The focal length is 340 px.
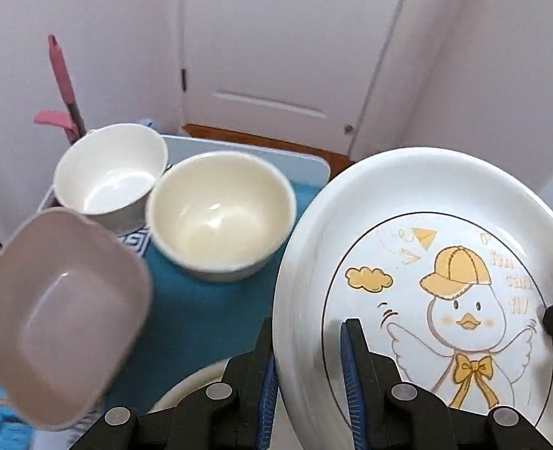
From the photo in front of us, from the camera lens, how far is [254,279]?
0.982ft

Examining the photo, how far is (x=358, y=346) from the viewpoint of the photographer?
9.1 cm

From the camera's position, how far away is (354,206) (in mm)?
138

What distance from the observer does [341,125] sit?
125.0 centimetres

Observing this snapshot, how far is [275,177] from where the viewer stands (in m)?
0.305

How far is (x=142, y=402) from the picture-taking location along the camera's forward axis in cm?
22.2

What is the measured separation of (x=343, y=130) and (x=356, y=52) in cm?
33.3

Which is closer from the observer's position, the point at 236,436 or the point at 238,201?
the point at 236,436

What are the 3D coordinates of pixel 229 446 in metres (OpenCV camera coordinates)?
(-0.011, 0.046, 0.059)

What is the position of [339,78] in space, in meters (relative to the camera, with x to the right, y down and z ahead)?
(0.208, -0.524, 1.100)

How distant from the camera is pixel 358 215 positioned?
0.141 meters

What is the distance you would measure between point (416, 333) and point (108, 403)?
0.234m

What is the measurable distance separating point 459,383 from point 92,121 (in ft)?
3.180

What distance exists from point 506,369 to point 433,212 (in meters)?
0.083

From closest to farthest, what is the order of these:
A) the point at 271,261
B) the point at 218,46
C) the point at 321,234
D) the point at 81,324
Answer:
the point at 321,234 < the point at 81,324 < the point at 271,261 < the point at 218,46

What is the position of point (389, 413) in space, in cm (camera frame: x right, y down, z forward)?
(2.5, 4.2, 6.5)

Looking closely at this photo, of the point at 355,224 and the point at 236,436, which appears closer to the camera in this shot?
the point at 236,436

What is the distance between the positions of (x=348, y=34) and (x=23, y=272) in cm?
109.2

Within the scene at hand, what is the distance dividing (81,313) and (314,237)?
23.6 cm

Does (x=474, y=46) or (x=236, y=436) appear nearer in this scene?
(x=236, y=436)

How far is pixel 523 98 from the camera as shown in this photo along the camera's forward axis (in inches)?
19.74

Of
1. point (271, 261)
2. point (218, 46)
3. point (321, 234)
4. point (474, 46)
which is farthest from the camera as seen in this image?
point (218, 46)

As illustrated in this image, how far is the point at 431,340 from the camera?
0.124 metres
